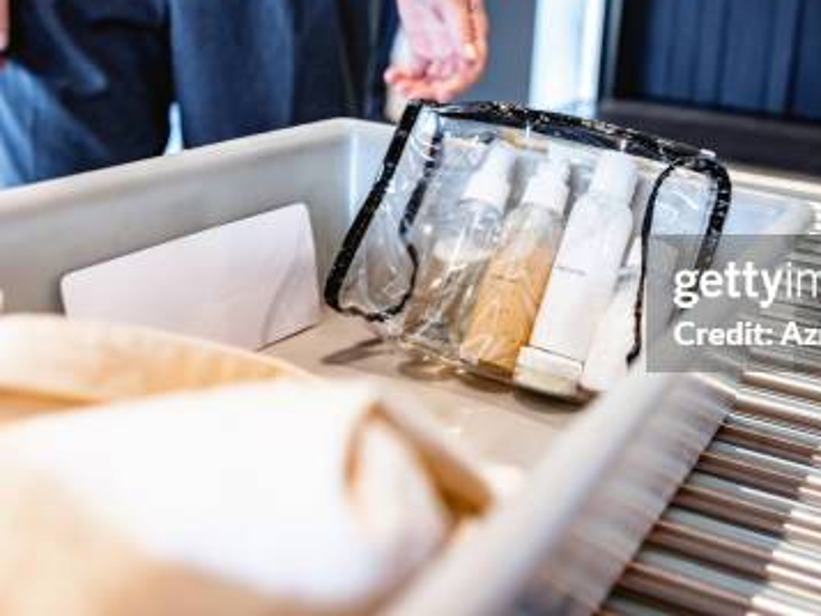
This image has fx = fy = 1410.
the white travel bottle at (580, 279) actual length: 140 mm.
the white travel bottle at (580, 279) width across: 35 mm.
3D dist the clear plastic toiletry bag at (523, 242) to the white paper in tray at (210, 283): 183 mm.
